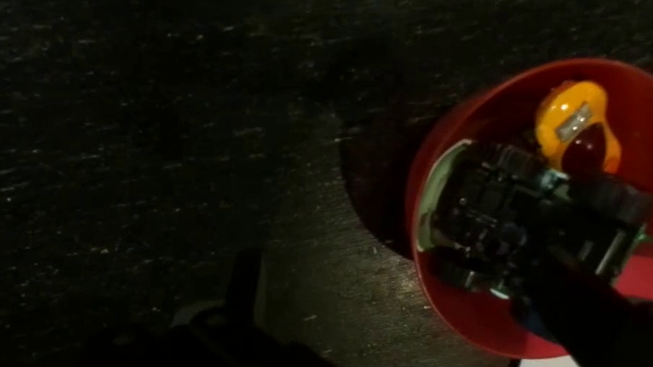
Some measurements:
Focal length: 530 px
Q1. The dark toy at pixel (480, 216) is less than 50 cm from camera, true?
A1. Yes

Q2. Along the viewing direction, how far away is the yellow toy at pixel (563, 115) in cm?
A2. 19.5 cm

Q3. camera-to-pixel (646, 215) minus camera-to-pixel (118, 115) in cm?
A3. -3.6 cm

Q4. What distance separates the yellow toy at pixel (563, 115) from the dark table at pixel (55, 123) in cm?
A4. 19.8 cm

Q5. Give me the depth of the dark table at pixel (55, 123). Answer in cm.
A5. 21.6 cm

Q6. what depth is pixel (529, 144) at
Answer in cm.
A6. 20.8 cm

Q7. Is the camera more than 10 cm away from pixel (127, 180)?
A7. Yes

